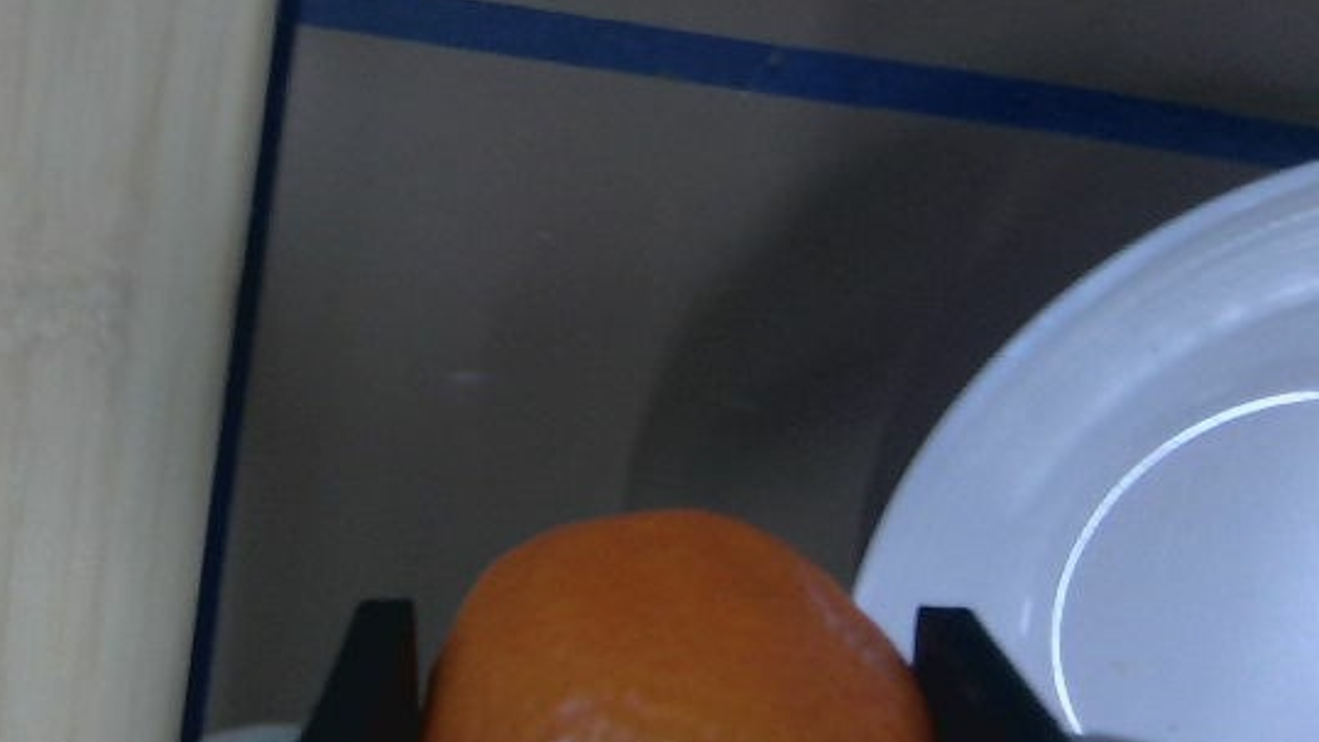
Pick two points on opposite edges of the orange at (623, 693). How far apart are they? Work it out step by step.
Actual span ≈ 5.8 cm
Edges: (429, 693), (918, 693)
Span in pixels = 918 - 429 = 489 px
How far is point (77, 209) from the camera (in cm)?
21.7
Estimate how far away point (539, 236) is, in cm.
23.2
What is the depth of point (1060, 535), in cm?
23.5
